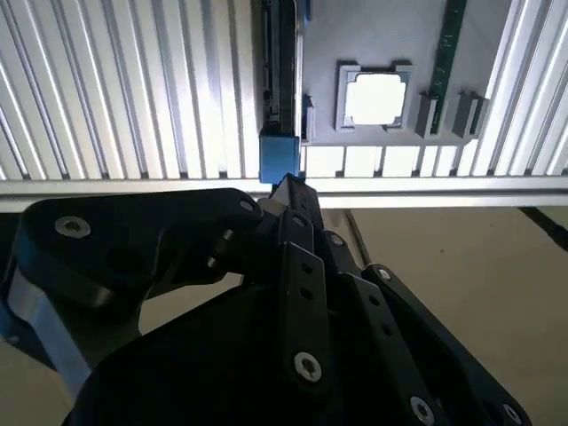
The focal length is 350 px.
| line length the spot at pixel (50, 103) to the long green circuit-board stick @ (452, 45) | 0.36 m. |
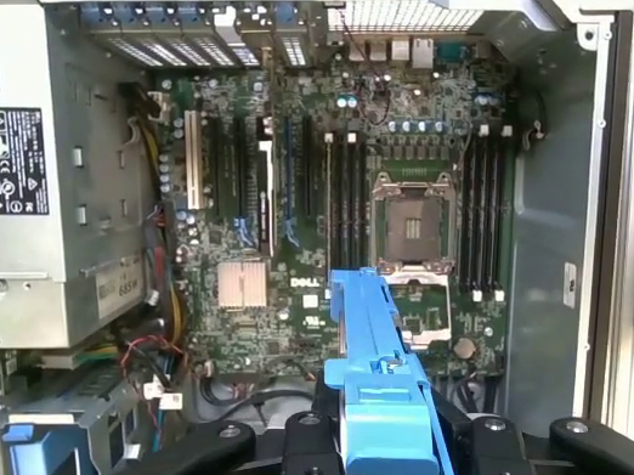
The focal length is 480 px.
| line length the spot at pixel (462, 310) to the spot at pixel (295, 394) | 0.18 m. |
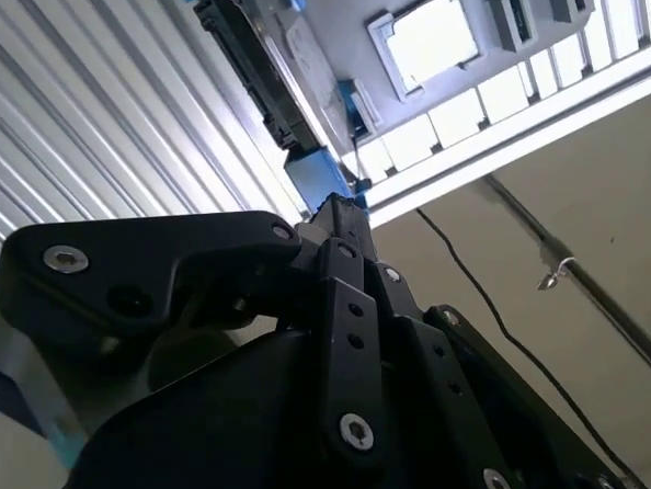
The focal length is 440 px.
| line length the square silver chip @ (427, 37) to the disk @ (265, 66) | 0.17 m. |
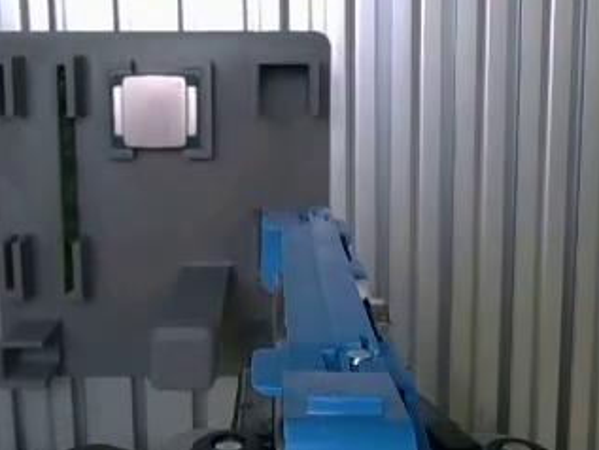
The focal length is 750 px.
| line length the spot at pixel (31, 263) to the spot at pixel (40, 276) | 0.01 m. |
